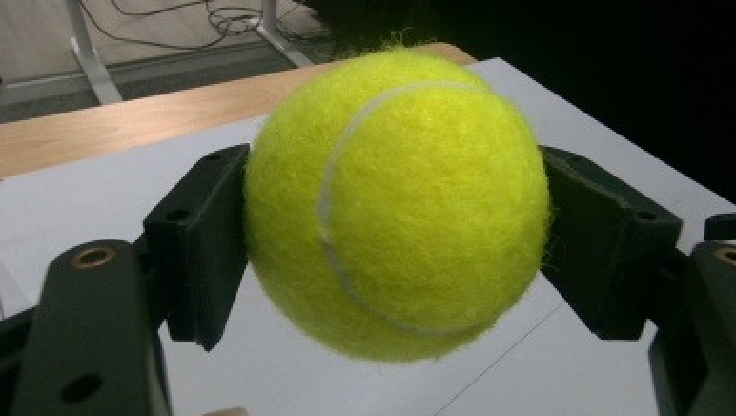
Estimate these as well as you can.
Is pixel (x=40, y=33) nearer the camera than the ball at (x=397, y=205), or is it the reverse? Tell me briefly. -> Should be the ball at (x=397, y=205).
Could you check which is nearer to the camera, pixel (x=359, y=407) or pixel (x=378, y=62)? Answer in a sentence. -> Pixel (x=378, y=62) is nearer the lens.
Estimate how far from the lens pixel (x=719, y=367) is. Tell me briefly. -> Close to 2.3 inches.
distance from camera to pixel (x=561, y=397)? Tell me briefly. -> Looks like 10.3 inches.
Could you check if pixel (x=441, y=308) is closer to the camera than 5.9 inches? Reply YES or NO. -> YES
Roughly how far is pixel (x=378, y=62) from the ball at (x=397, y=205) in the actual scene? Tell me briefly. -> About 1.4 inches apart.
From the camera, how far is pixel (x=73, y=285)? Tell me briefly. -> Close to 2.6 inches.
